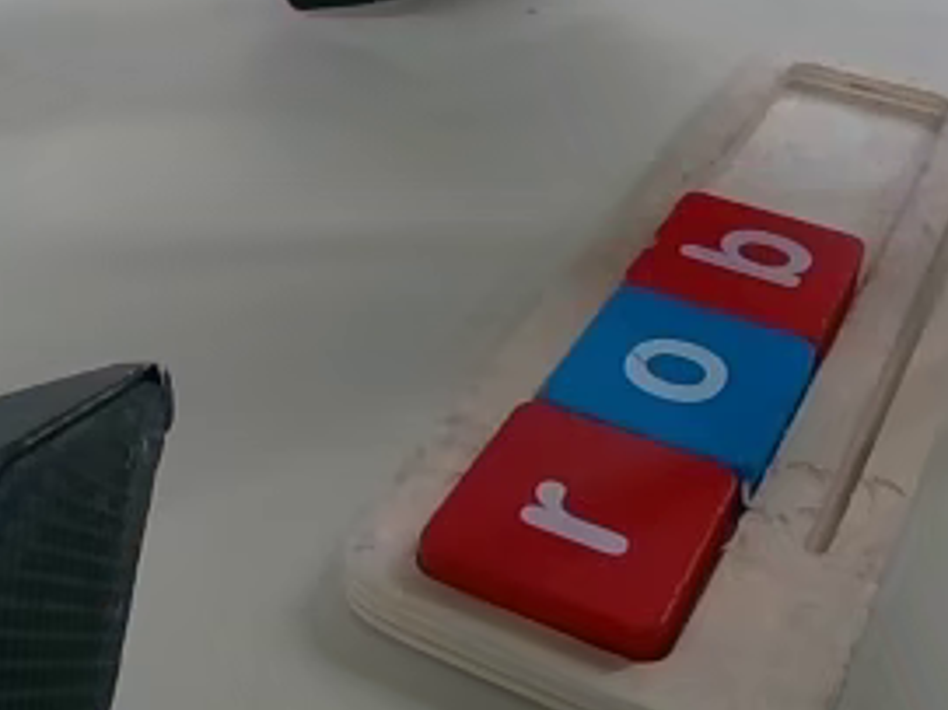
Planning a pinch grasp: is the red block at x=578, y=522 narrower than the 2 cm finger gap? no
